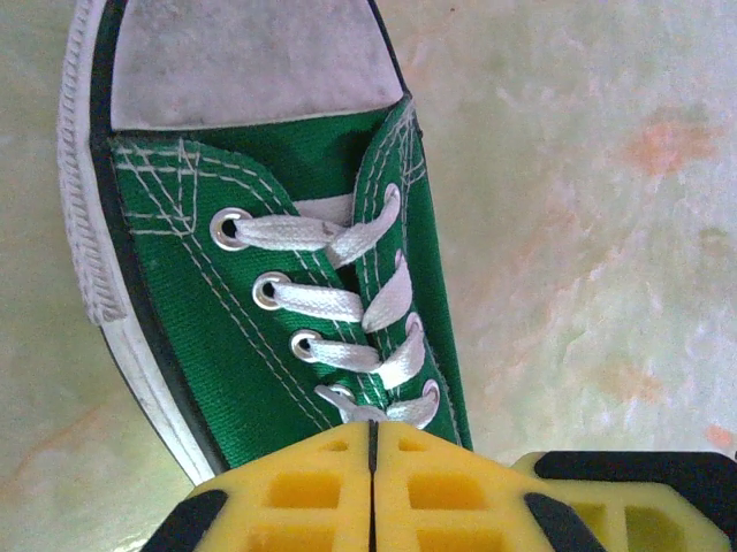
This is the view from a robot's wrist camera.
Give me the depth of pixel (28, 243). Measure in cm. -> About 10.1 cm.
